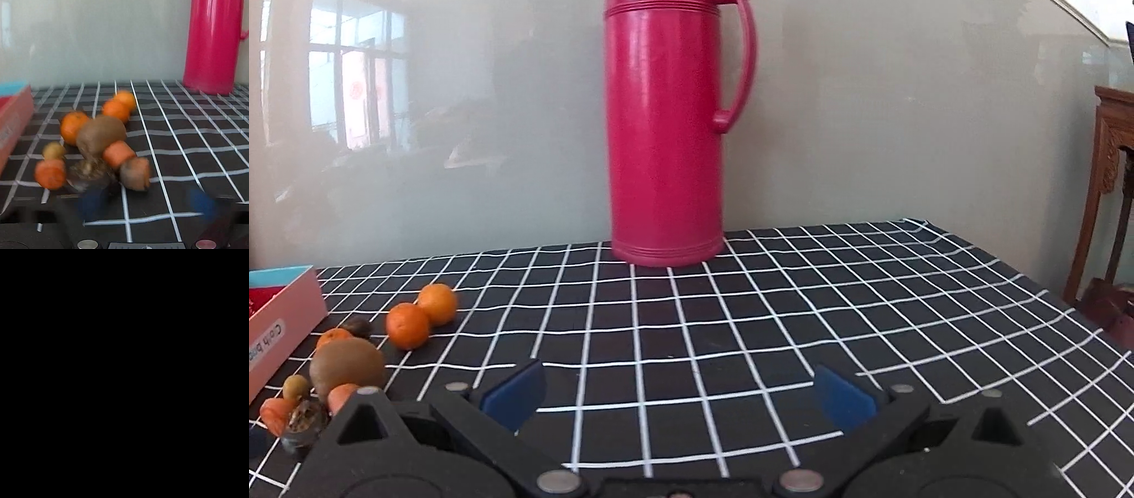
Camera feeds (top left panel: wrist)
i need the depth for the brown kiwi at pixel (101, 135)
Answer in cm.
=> 20.4 cm
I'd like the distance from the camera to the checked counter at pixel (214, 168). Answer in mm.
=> 230 mm
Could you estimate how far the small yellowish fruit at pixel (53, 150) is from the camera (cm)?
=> 20.2 cm
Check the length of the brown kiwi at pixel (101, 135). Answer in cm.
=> 5.7 cm
